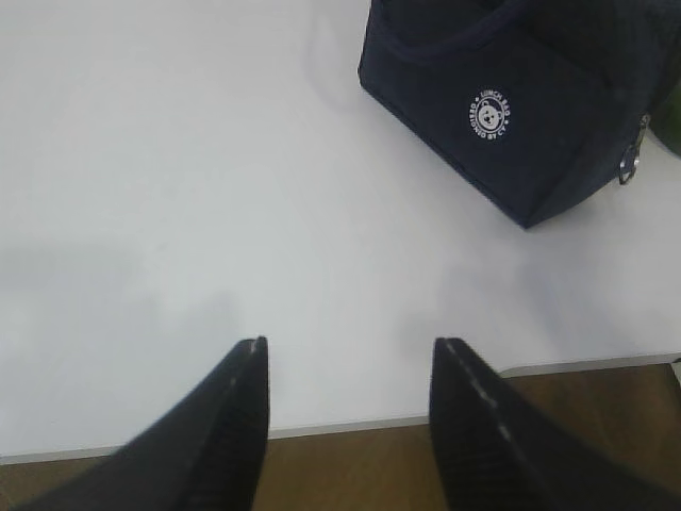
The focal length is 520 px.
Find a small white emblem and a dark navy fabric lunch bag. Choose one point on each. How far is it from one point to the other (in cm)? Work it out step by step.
Small white emblem: at (491, 111), depth ≈ 33.5 cm
Dark navy fabric lunch bag: at (535, 95), depth ≈ 30.5 cm
Difference in the image plane ≈ 1.7 cm
Depth difference = 33.5 − 30.5 = 3.0 cm
Total distance = √(difference in the image plane² + depth difference²) = √(1.7² + 3.0²) = 3.4 cm
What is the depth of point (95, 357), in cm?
29.7
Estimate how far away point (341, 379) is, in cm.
29.8
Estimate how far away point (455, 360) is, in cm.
10.4
